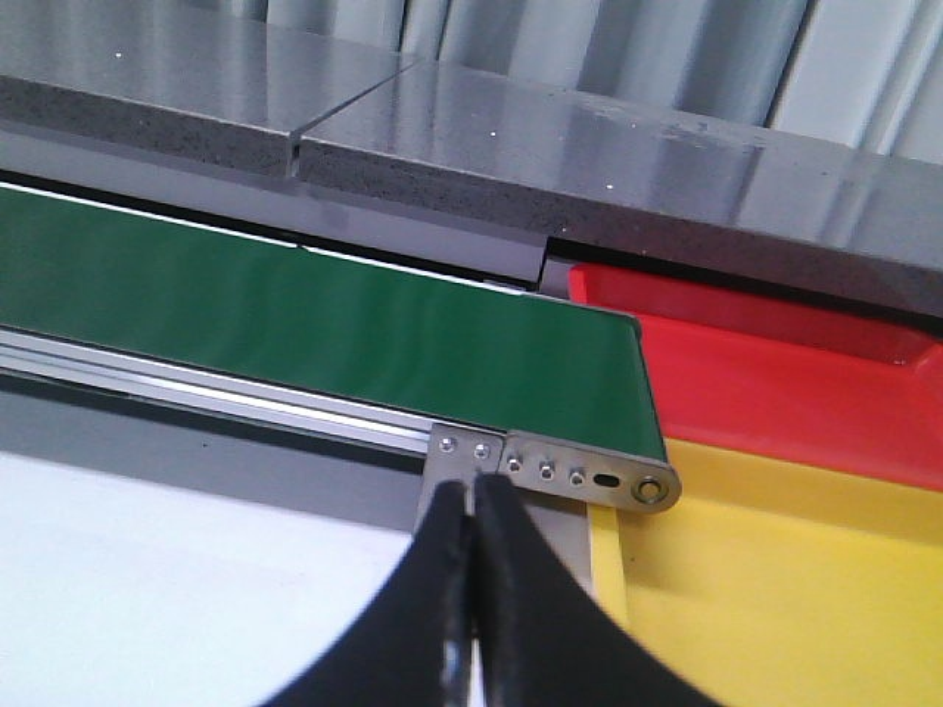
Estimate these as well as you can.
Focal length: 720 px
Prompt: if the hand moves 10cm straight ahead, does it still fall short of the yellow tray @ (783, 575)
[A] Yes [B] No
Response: A

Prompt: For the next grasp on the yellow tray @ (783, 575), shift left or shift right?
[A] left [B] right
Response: B

